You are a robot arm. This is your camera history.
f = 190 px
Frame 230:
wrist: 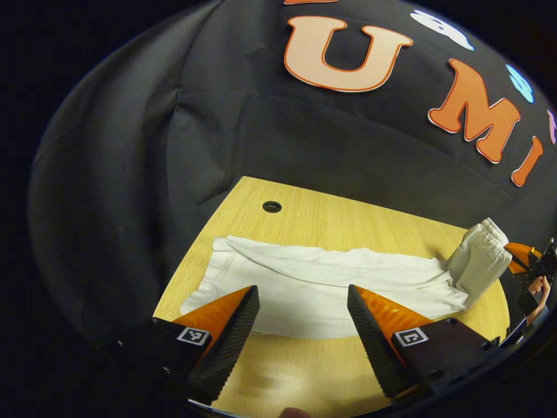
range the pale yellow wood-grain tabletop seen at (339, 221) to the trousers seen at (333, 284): 251 mm
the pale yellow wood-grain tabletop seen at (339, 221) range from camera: 536 mm
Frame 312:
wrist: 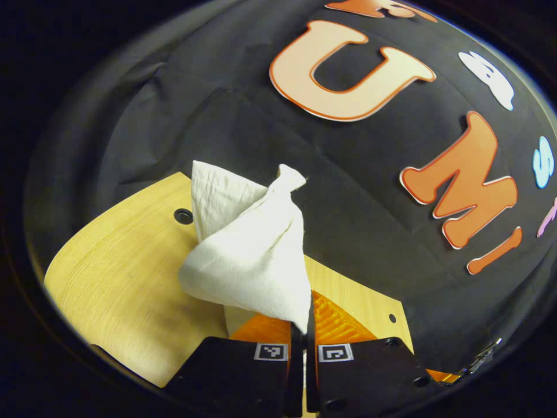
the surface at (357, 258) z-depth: 552 mm
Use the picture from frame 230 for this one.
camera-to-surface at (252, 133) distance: 533 mm
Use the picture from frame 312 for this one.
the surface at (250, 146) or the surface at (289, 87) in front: the surface at (289, 87)
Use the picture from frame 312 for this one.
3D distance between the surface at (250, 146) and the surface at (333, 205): 273 mm
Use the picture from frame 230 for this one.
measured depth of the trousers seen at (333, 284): 336 mm
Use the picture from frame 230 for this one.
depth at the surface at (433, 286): 323 mm
